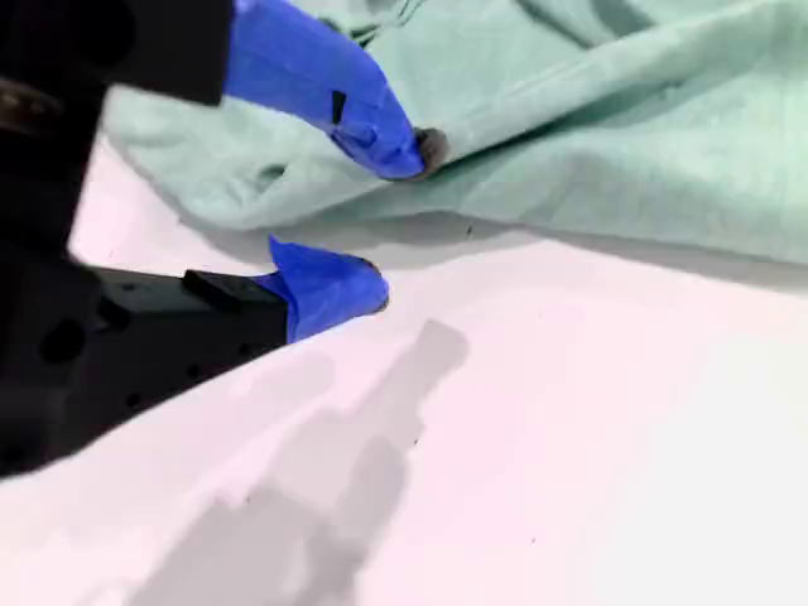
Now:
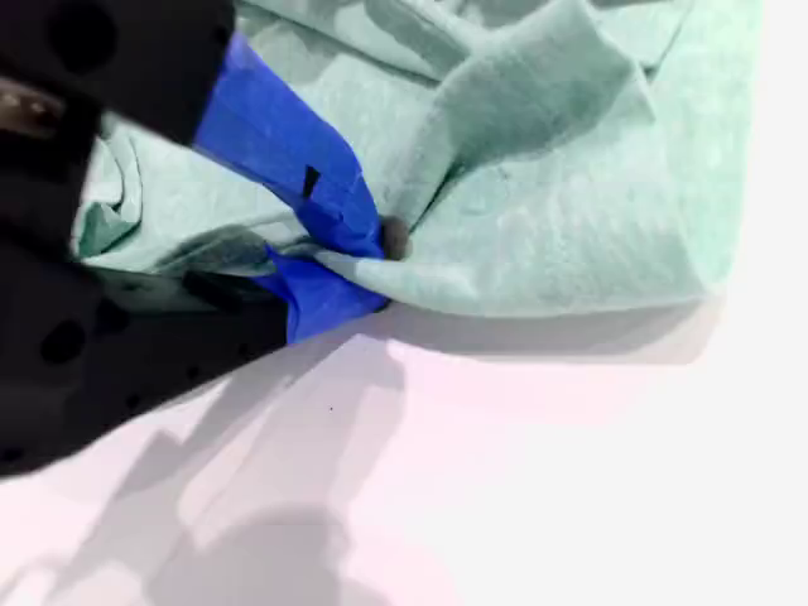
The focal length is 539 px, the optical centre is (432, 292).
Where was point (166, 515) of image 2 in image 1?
[345, 365]
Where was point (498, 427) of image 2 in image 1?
[638, 346]
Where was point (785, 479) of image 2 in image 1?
out of view
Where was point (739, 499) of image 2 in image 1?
out of view
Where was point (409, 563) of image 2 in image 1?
[554, 427]
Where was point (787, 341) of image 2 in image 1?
out of view
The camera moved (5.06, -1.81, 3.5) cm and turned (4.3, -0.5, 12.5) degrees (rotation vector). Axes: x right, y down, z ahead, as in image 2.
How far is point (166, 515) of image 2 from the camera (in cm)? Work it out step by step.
Same point in image 1: (345, 365)
Lens distortion: too large to triangulate
Depth ≈ 14.6 cm
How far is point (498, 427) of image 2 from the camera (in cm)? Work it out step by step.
Same point in image 1: (638, 346)
Lens distortion: too large to triangulate
Depth ≈ 12.3 cm
